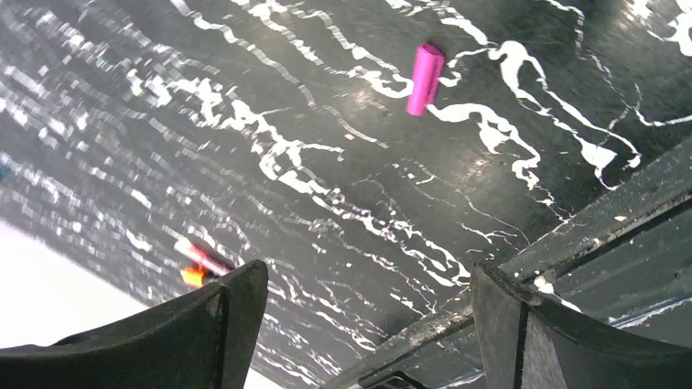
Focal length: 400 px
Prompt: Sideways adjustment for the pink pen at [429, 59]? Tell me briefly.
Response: 3.2 cm right or so.

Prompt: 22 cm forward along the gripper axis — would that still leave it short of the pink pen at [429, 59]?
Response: no

